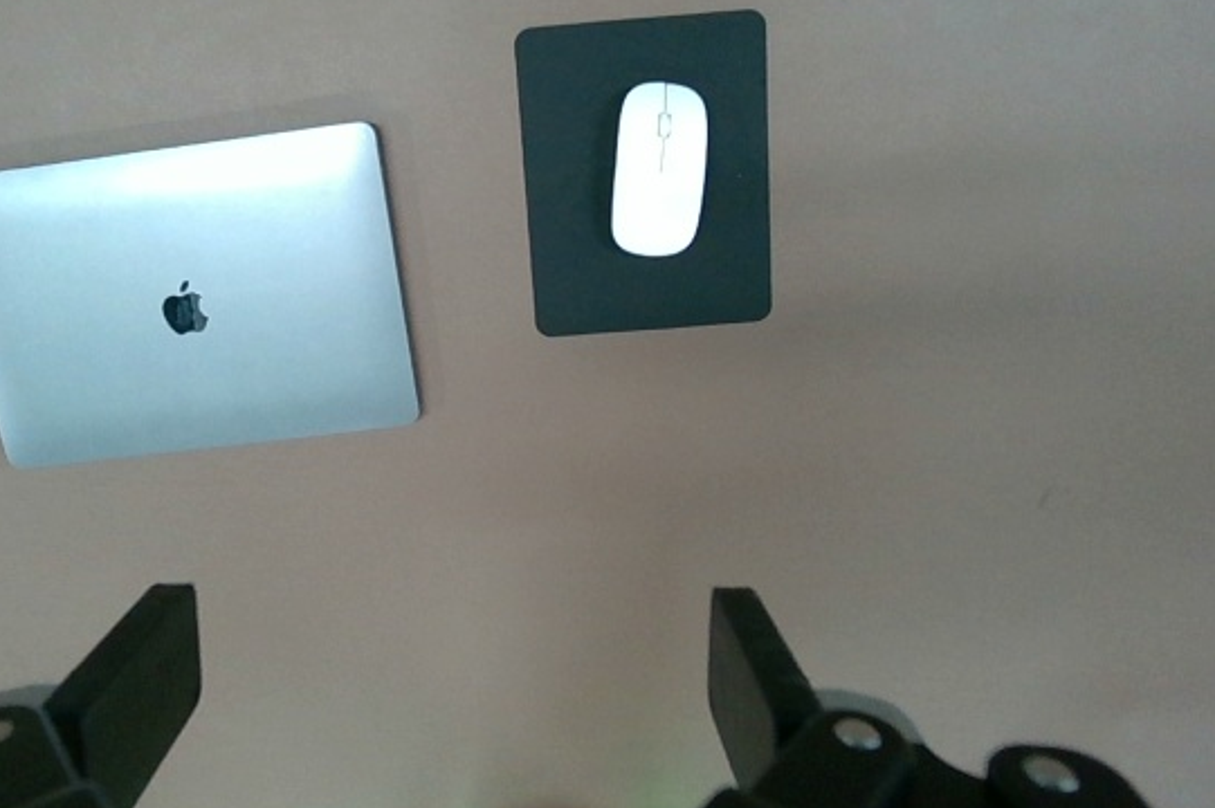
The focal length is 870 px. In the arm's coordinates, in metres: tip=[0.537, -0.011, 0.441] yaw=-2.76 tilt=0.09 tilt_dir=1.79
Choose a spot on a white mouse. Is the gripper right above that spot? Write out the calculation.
White mouse: pixel (663, 131)
Going straight down, the gripper lands at: (502, 280)
Error right in the picture: about 0.105 m
Error up in the picture: about 0.099 m
Picture right, in the arm's axes = (cos(yaw), sin(yaw)) = (cos(-2.76), sin(-2.76)) = (-0.928, -0.372)
Picture up, in the arm's axes = (-sin(yaw), cos(yaw)) = (0.372, -0.928)
Move = error right * picture right + error up * picture up = 0.105 * (-0.928, -0.372) + 0.099 * (0.372, -0.928) = (-0.061, -0.131) m
Goal = tip + move = (0.537, -0.011) + (-0.061, -0.131) = (0.476, -0.142) m
Length of the move = sqrt((-0.061)^2 + (-0.131)^2) = 0.145 m
Lined up (within 0.02 m)? 0.145 >= 0.02, so no
